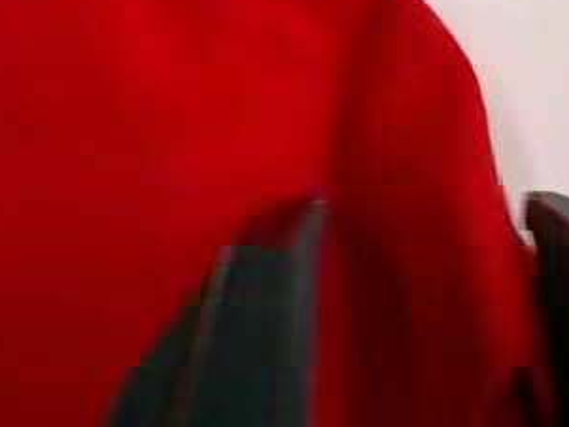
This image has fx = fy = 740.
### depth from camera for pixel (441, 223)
That's 0.092m.

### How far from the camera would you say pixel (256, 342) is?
0.067m.

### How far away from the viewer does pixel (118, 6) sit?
It's about 0.114m away.

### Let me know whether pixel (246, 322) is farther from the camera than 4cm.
Yes

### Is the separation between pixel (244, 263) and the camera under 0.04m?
No

